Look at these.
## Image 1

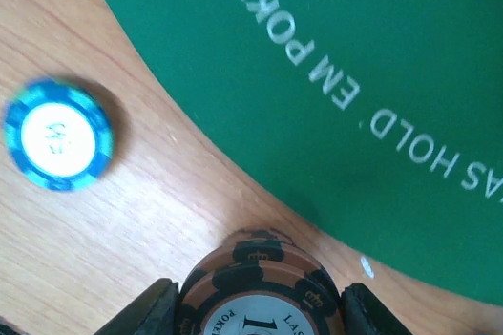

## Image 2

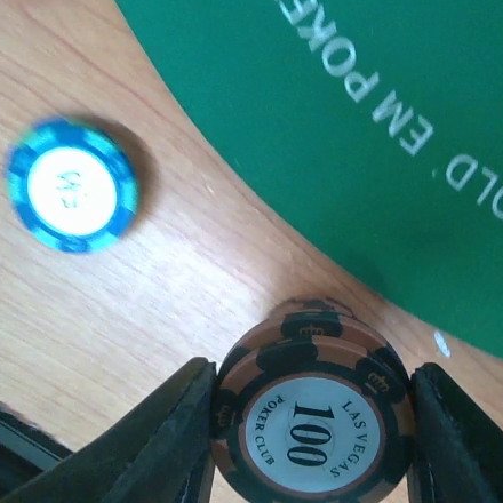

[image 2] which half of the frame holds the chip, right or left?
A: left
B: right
A
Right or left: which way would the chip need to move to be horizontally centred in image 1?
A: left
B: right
B
